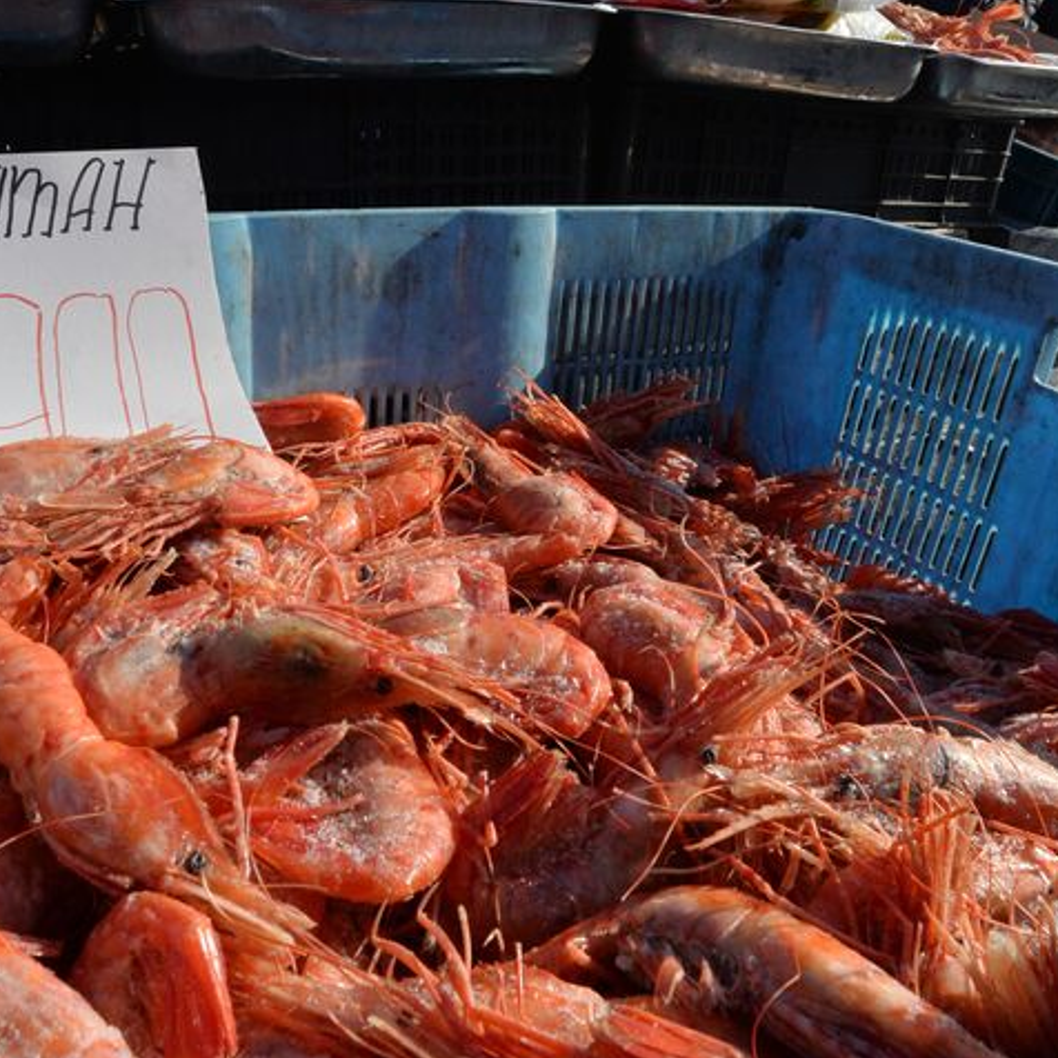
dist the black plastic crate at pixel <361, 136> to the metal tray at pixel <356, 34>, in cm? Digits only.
13.5
